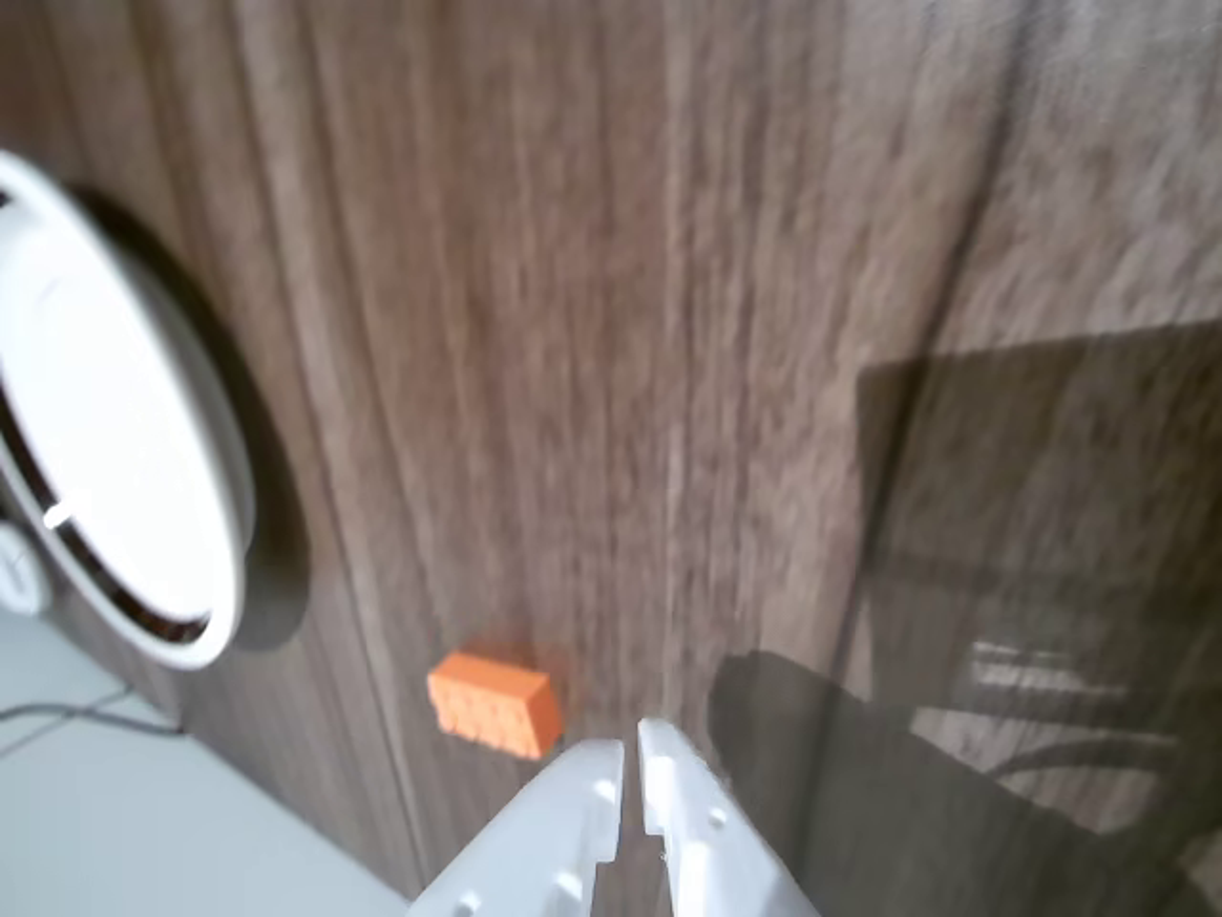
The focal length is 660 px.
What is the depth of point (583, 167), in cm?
10.9
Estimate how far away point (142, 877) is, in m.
0.362
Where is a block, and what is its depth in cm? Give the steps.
Pixel: (499, 705)
Edge pixels: (429, 689), (561, 722)
Apparent size = sqrt((561 - 429)**2 + (722 - 689)**2) = 136 px
True size ~ 3.8 cm
Depth = focal length * true size / apparent size = 660 * 3.8 / 136 = 18.4 cm
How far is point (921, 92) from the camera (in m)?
0.080
